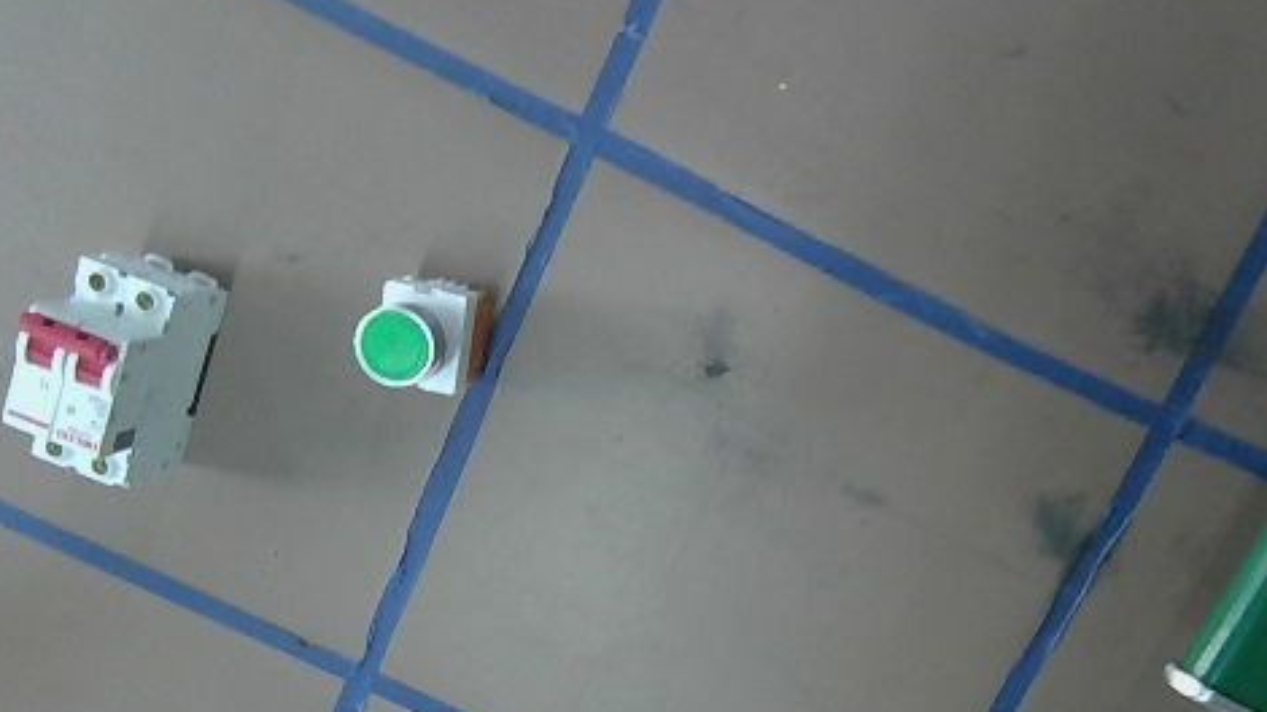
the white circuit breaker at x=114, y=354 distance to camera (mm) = 421
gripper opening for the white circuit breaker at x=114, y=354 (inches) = 2.7
